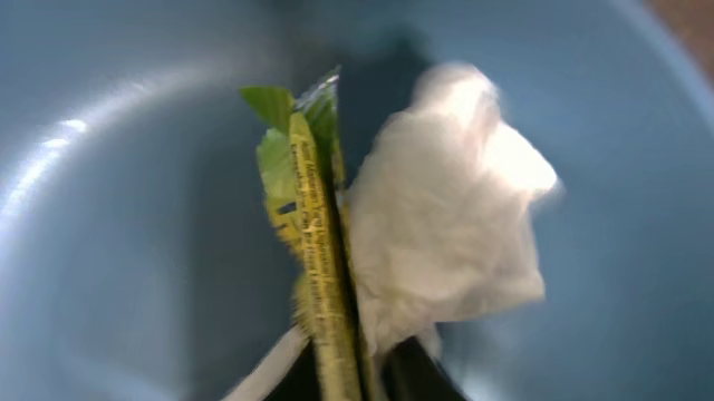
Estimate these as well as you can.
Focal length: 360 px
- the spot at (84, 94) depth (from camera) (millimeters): 90
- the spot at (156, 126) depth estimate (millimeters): 100
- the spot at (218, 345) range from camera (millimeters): 104
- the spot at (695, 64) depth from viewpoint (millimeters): 110
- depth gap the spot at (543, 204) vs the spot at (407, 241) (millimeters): 27
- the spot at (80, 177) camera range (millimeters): 97
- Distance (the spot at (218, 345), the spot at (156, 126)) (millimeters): 65
